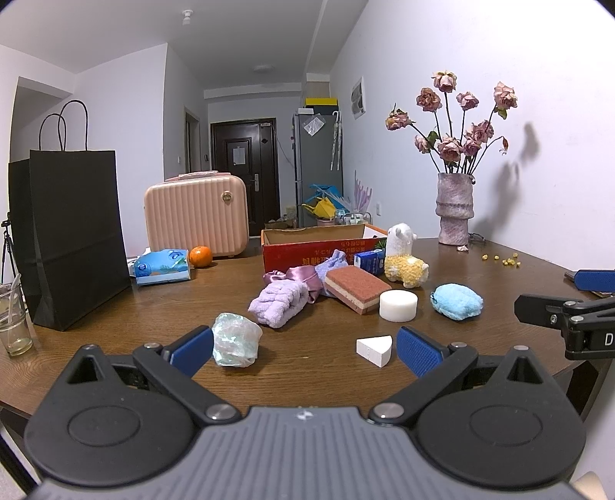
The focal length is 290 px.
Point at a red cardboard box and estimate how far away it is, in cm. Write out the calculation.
Location: (287, 249)
Endpoints: (262, 251), (375, 245)
Size in the image = √((375 − 262)² + (251 − 245)²) = 113 px
Physical size ≈ 26.5 cm
Distance = focal length × physical size ÷ size in the image = 290 × 26.5 ÷ 113 = 68.0 cm
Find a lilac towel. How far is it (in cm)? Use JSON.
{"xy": [283, 299], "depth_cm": 41.7}
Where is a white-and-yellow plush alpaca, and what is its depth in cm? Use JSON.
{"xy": [404, 268], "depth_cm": 53.2}
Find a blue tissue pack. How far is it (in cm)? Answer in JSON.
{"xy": [165, 266], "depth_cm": 60.3}
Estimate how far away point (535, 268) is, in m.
0.595
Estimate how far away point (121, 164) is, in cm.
252.7
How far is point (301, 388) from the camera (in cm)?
28.2
